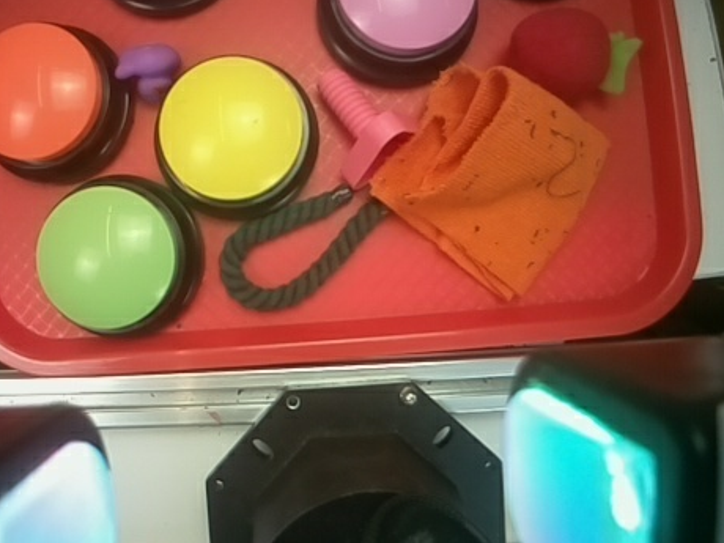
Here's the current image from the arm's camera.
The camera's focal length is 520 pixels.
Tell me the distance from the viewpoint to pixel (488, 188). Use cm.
25.7 centimeters

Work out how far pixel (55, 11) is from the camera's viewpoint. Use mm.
272 millimeters

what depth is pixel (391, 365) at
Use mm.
288 millimeters

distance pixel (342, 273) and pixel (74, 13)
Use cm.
21.6 centimeters

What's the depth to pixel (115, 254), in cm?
24.5 centimeters

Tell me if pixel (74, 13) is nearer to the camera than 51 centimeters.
Yes

